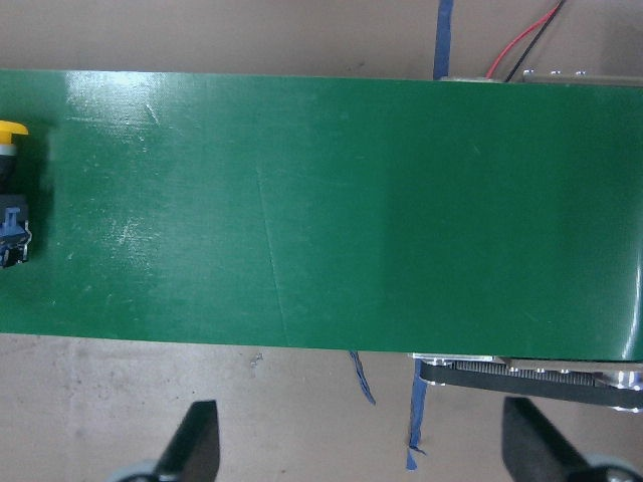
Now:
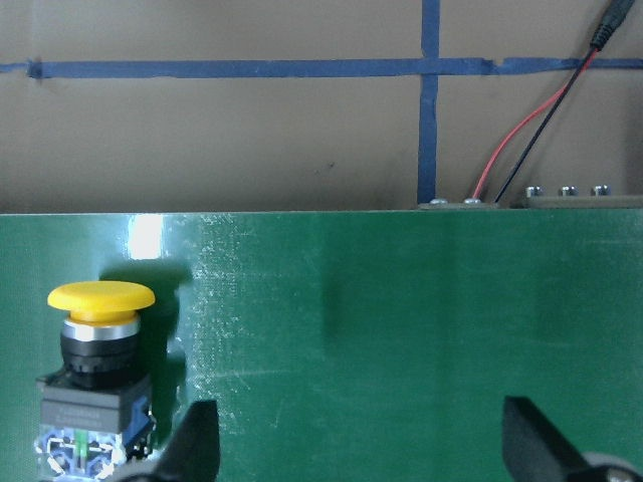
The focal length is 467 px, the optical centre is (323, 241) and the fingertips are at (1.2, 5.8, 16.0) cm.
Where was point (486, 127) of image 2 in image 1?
[492, 37]
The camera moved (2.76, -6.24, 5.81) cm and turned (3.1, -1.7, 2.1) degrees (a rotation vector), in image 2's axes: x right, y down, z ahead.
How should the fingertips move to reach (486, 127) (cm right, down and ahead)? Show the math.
Same point in image 1: (492, 37)
Lens distortion: small
Without the rotation = (492, 37) rotated by (-3.1, 1.7, -2.1) degrees = (497, 58)
Disparity in y = 58 - 127 = -69 px
Pixels from centre = 58 - 241 = -183 px
Depth = (focal length × move down - pixels from centre × move ahead) / disparity = (467 × (-6.24) - (-183) × 5.81) / (-69) = (-2914.08 - (-1063.23)) / (-69) = -1850.85 / (-69) = 26.8 cm
Right of the camera = (x - centre x) × depth / focal length = (486 - 323) × 26.8 / 467 = 9.4 cm
Down from the camera = (y - centre y) × depth / focal length = (127 - 241) × 26.8 / 467 = -6.5 cm
From the fingertips = (right, down, depth) - fingertips = (9.4, -6.5, 26.8) - (1.2, 5.8, 16.0) = (8.2, -12.3, 10.8) cm
Between the fingers? no
